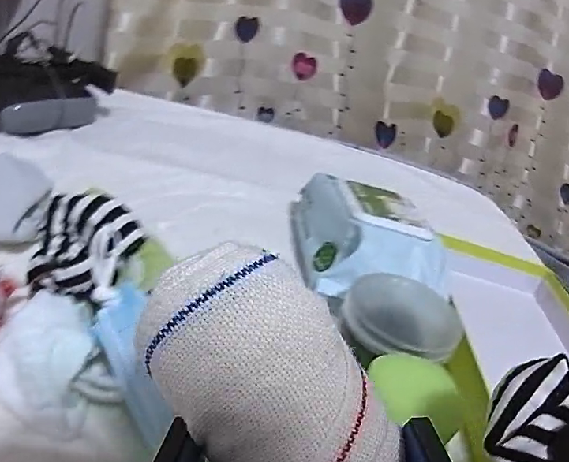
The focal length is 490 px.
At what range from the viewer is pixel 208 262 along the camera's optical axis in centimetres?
10.6

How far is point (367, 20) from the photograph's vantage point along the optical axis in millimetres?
777

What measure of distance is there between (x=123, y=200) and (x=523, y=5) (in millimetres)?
747

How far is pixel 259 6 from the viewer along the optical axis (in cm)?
72.7

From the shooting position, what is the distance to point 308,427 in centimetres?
9.3

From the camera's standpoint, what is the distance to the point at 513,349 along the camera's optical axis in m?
0.357

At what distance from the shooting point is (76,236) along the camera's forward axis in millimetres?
229

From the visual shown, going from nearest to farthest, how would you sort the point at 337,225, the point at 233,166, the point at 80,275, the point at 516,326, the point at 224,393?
the point at 224,393 < the point at 80,275 < the point at 337,225 < the point at 516,326 < the point at 233,166

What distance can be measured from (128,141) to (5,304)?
0.329m

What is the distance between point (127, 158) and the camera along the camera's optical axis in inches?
18.50

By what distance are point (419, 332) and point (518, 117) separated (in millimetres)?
791

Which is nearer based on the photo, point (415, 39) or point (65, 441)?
point (65, 441)

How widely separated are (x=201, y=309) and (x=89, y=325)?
0.137 meters

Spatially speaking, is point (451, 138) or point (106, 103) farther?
point (451, 138)

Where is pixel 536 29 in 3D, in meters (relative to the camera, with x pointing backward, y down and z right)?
(-0.760, -0.390, 0.454)

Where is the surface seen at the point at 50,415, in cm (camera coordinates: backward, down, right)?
(-19.0, 8.0, -10.7)

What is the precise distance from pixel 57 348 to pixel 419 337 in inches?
7.06

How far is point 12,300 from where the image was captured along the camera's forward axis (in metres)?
0.217

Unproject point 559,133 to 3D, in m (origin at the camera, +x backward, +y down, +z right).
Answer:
(-0.889, -0.223, 0.568)

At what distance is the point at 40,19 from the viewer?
762mm

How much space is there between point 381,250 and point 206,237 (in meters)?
0.143

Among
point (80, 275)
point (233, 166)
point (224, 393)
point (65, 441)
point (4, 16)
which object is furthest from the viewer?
point (4, 16)

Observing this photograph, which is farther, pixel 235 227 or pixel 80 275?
pixel 235 227
